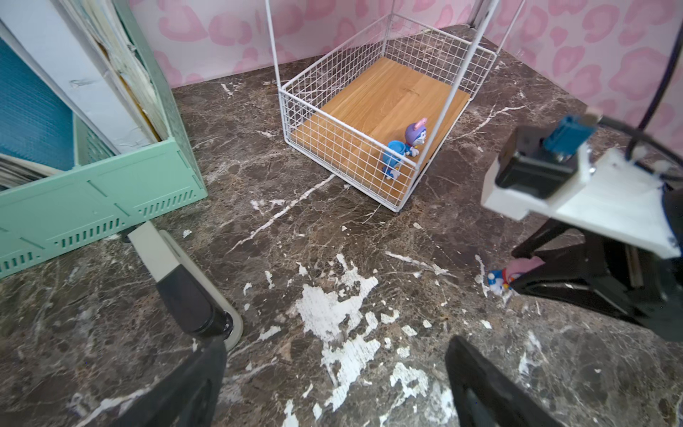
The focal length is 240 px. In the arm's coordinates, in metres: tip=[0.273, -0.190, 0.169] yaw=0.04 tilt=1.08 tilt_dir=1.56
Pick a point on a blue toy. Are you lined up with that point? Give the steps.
Blue toy: at (416, 131)
Spot straight below the gripper: (317, 372)
Error right in the picture ≈ 0.119 m
Error up in the picture ≈ 0.253 m
Picture right, in the arm's axes = (cos(yaw), sin(yaw)) = (cos(0.04), sin(0.04)) = (0.999, 0.040)
Picture up, in the arm's axes = (-sin(yaw), cos(yaw)) = (-0.040, 0.999)
Move = error right × picture right + error up × picture up = 0.119 × (0.999, 0.040) + 0.253 × (-0.040, 0.999) = (0.109, 0.258) m
Target = tip + move = (0.273, -0.190) + (0.109, 0.258) = (0.382, 0.068) m
Distance to move = √(0.109² + 0.258²) = 0.280 m
Lined up (within 0.02 m)? 0.280 ≥ 0.02, so no
